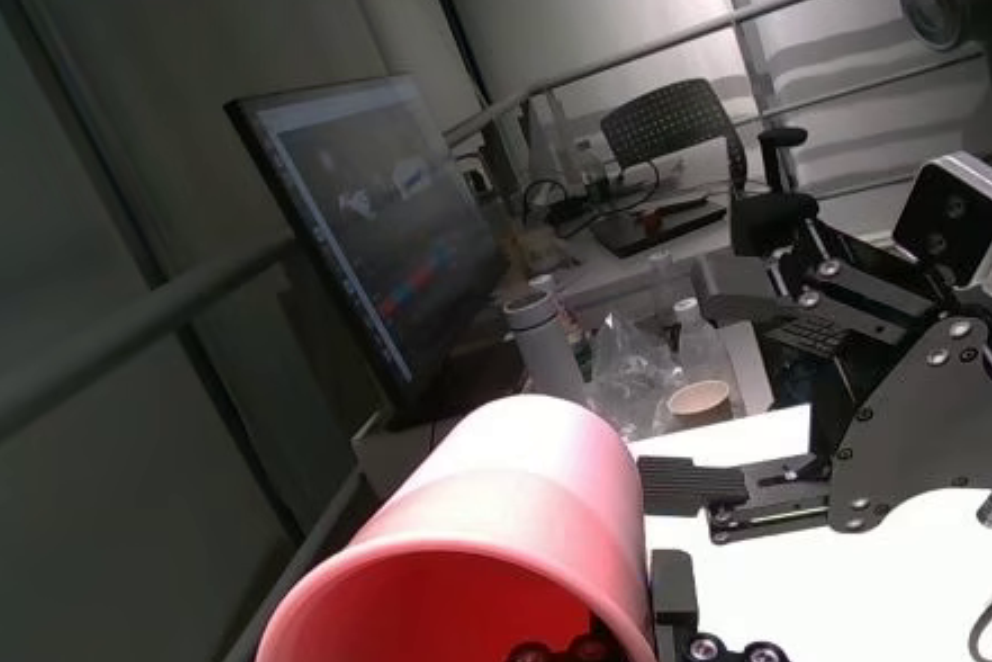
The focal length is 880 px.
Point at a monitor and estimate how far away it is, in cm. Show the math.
Pixel: (354, 158)
Opposite edges: (315, 88), (456, 336)
Size in the image = √((456 − 315)² + (336 − 88)²) = 285 px
True size ≈ 37.4 cm
Depth = focal length × true size / size in the image = 880 × 37.4 / 285 = 115.5 cm
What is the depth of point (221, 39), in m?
1.645
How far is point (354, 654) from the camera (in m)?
0.176
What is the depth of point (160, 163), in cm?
135.6
